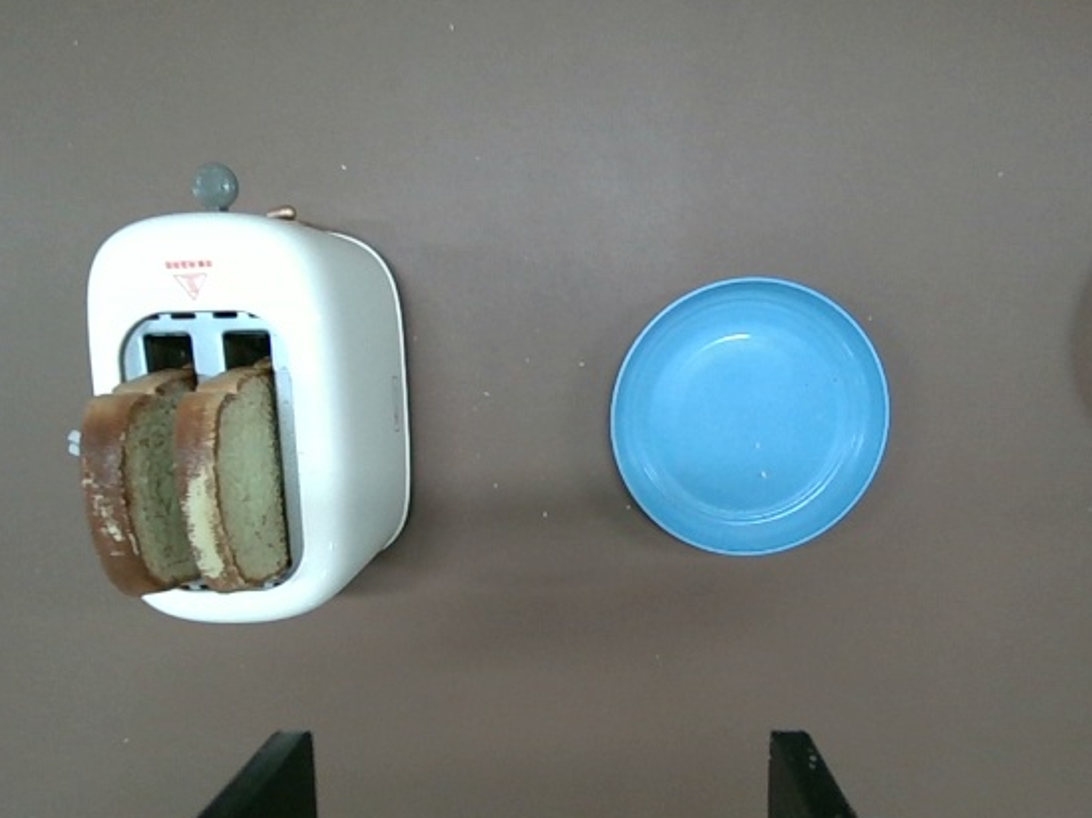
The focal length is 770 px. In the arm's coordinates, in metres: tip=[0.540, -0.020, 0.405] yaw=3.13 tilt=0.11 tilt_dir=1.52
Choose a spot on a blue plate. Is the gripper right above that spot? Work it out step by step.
Blue plate: at (748, 422)
Spot straight below the gripper: (581, 429)
Gap right in the image ≈ 0.122 m
Gap up in the image ≈ 0.003 m
Image right, in the arm's axes = (cos(yaw), sin(yaw)) = (cos(3.13), sin(3.13)) = (-1.000, 0.012)
Image up, in the arm's axes = (-sin(yaw), cos(yaw)) = (-0.012, -1.000)
Move = gap right * image right + gap up * image up = 0.122 * (-1.000, 0.012) + 0.003 * (-0.012, -1.000) = (-0.122, -0.002) m
New position = tip + move = (0.540, -0.020) + (-0.122, -0.002) = (0.418, -0.022) m
Length of the move = sqrt((-0.122)^2 + (-0.002)^2) = 0.122 m
Lined up (within 0.02 m)? 0.122 >= 0.02, so no
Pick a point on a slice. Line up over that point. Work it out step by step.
Slice: at (130, 446)
Spot straight below the gripper: (581, 429)
Gap right in the image ≈ -0.202 m
Gap up in the image ≈ 0.033 m (as if seen from straight overhead; perspective puts the point's pixel below the landing spot)
Image right, in the arm's axes = (cos(yaw), sin(yaw)) = (cos(3.13), sin(3.13)) = (-1.000, 0.012)
Image up, in the arm's axes = (-sin(yaw), cos(yaw)) = (-0.012, -1.000)
Move = gap right * image right + gap up * image up = -0.202 * (-1.000, 0.012) + 0.033 * (-0.012, -1.000) = (0.202, -0.035) m
New position = tip + move = (0.540, -0.020) + (0.202, -0.035) = (0.742, -0.055) m
Length of the move = sqrt(0.202^2 + (-0.035)^2) = 0.205 m
Already lined up (within 0.02 m)? 0.205 >= 0.02, so no
